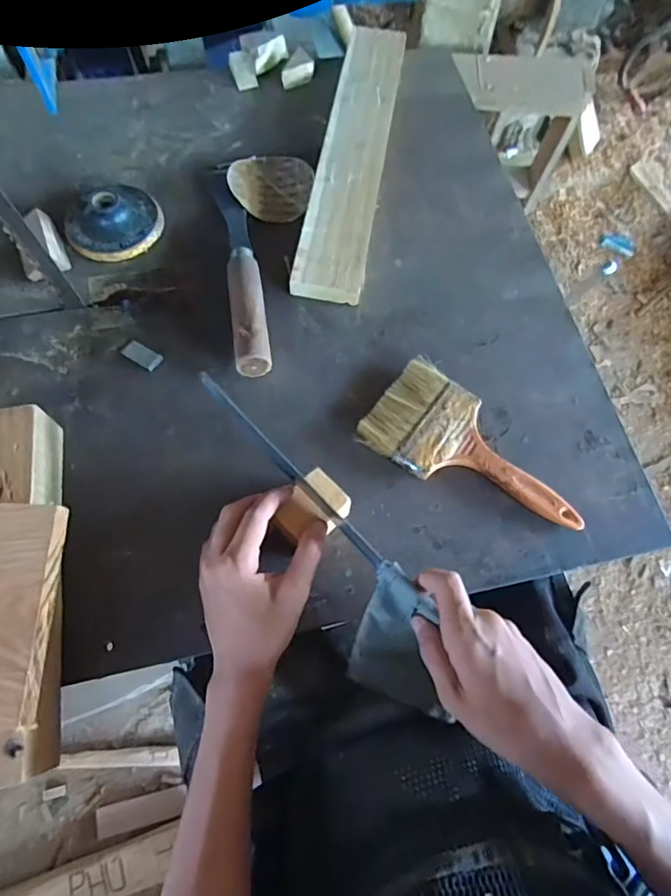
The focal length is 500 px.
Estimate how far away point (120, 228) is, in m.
0.475
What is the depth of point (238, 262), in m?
0.461
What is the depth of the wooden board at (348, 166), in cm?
54.2
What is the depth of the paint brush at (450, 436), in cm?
42.0
